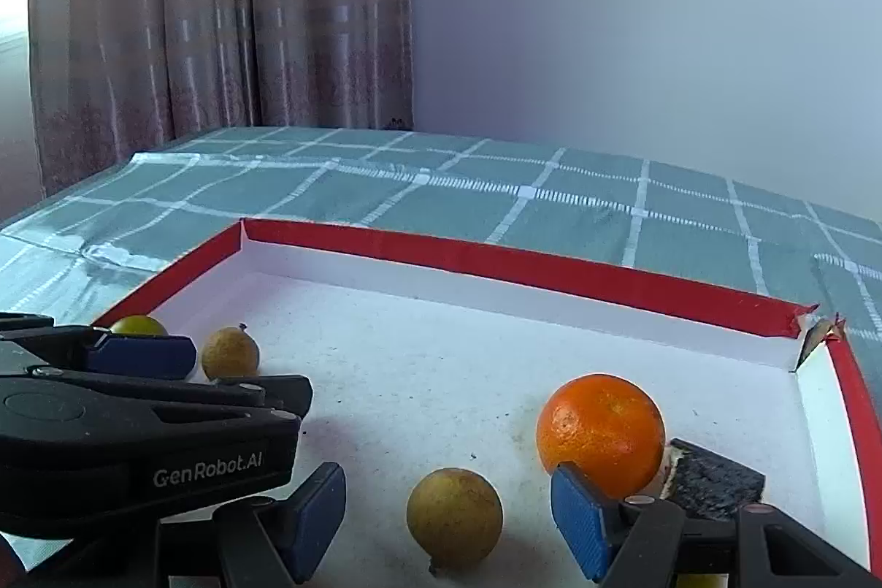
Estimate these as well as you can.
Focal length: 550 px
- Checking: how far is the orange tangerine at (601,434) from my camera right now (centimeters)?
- 17.0 centimeters from the camera.
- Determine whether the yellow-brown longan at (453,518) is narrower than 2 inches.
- Yes
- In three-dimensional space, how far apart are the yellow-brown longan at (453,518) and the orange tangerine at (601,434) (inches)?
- I'd say 2.2 inches.
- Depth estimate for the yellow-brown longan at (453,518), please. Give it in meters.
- That's 0.151 meters.
